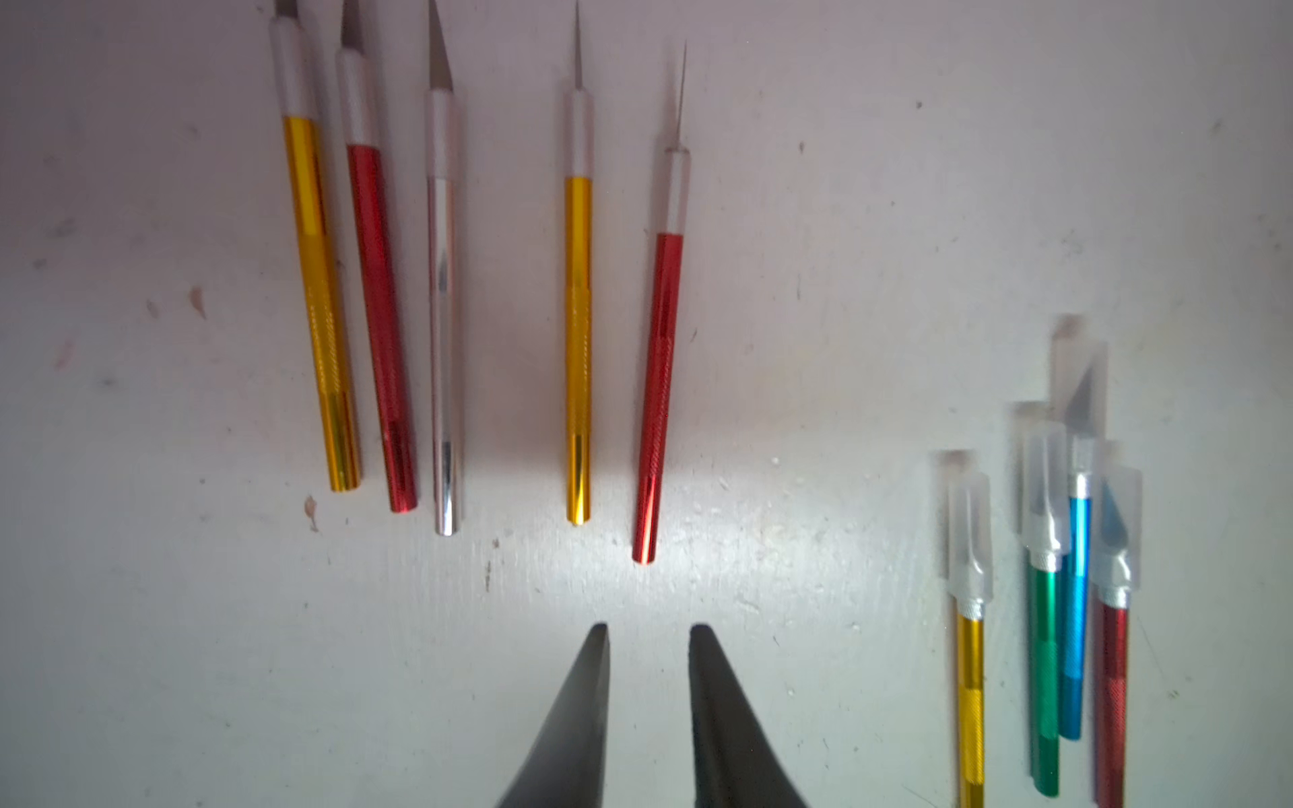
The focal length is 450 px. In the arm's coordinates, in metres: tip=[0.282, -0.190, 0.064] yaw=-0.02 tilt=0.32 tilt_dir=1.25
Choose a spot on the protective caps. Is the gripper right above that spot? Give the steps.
Protective caps: at (970, 538)
Going straight down, the gripper lands at: (633, 542)
Gap right in the image ≈ 0.109 m
Gap up in the image ≈ -0.001 m
Image right, in the arm's axes = (cos(yaw), sin(yaw)) = (cos(-0.02), sin(-0.02)) = (1.000, -0.020)
Image up, in the arm's axes = (-sin(yaw), cos(yaw)) = (0.020, 1.000)
Move = gap right × image right + gap up × image up = 0.109 × (1.000, -0.020) + (-0.001) × (0.020, 1.000) = (0.109, -0.003) m
Target = tip + move = (0.282, -0.190) + (0.109, -0.003) = (0.391, -0.193) m
Distance to move = √(0.109² + (-0.003)²) = 0.109 m
Lined up (within 0.02 m)? 0.109 ≥ 0.02, so no
